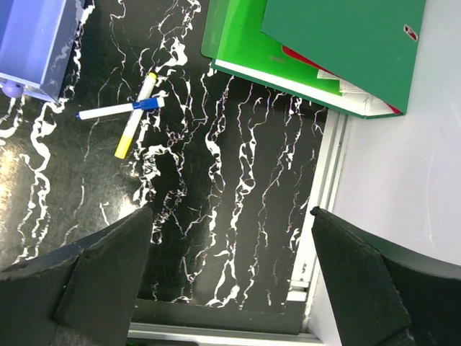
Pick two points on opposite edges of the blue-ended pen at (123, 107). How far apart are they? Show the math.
Real size ≈ 11.3 cm
Endpoints: (76, 116), (163, 101)
Size in pixels = sqrt((163 - 76)^2 + (116 - 101)^2) = 88 px
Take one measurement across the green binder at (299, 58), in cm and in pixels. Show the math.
Real size ≈ 30.7 cm
Endpoints: (213, 58), (415, 58)
Size in pixels = 415 - 213 = 202 px
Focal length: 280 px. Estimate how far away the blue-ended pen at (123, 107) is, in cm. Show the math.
Distance = focal length * real size / size in pixels = 280 * 11.3 / 88 = 36.0 cm
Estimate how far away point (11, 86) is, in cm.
30.3
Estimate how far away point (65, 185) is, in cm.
36.1
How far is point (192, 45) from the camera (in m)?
0.405
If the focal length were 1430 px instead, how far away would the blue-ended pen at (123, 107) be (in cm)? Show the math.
Distance = focal length * real size / size in pixels = 1430 * 11.3 / 88 = 183.6 cm
